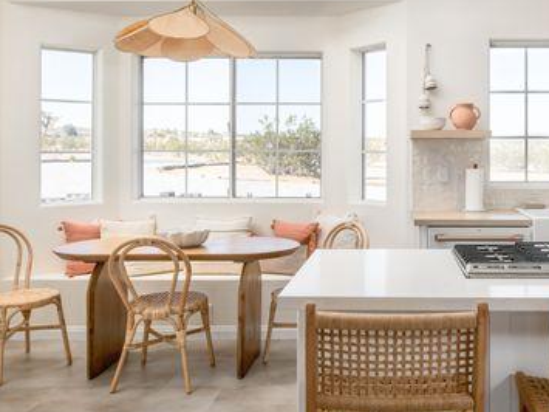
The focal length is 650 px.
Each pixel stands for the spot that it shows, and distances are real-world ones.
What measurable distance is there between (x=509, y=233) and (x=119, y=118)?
3203 millimetres

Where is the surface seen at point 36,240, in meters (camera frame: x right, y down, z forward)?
(-1.81, 0.26, 4.98)

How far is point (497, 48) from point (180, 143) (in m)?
2.67

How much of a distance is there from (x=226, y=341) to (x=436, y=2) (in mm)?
2912

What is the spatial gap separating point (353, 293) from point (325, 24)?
370cm

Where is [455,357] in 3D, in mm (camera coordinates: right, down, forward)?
(478, 397, 1724)

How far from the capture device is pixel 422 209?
4.74 m

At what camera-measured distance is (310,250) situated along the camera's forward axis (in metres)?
4.99

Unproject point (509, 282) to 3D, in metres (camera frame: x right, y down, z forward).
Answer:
(0.75, 0.24, 2.07)

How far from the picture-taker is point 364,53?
5.19m

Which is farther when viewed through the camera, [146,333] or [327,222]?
[327,222]

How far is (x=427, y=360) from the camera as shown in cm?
172

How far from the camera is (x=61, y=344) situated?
4.76 metres

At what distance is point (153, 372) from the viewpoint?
406 centimetres

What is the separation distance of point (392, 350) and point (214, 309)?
3.21 m

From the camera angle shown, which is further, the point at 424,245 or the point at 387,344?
the point at 424,245

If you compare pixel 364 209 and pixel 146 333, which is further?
pixel 364 209

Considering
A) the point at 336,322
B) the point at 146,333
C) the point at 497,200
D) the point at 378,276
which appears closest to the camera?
the point at 336,322

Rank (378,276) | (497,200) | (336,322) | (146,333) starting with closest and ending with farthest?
1. (336,322)
2. (378,276)
3. (146,333)
4. (497,200)

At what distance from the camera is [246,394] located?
12.1 ft

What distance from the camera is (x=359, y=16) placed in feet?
16.4

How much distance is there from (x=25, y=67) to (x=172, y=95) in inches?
46.4

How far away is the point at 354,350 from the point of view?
173cm
